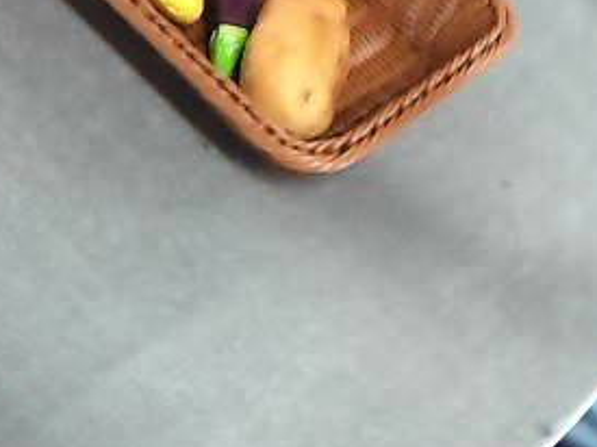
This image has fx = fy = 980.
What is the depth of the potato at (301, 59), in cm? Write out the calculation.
Actual size ≈ 5.4 cm
Edges: (249, 46), (343, 70)
Apparent size = √((343 − 249)² + (70 − 46)²) = 97 px
Distance = focal length × actual size ÷ apparent size = 980 × 5.4 ÷ 97 = 54.6 cm
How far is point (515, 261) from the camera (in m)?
0.588
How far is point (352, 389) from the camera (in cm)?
51.9
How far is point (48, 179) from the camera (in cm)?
52.1
